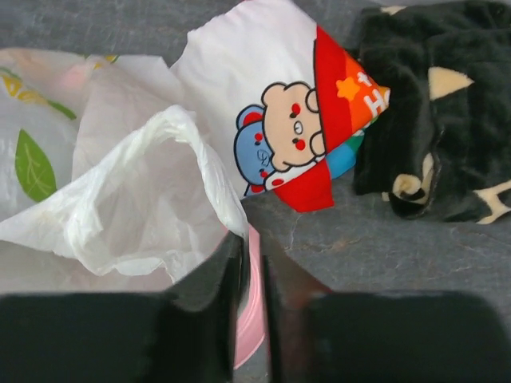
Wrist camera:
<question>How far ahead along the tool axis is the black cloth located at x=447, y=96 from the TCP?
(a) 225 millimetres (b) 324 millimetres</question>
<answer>(a)</answer>
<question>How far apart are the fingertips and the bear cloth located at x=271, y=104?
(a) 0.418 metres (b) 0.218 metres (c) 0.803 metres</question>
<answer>(b)</answer>
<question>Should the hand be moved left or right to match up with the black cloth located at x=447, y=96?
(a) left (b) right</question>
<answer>(b)</answer>
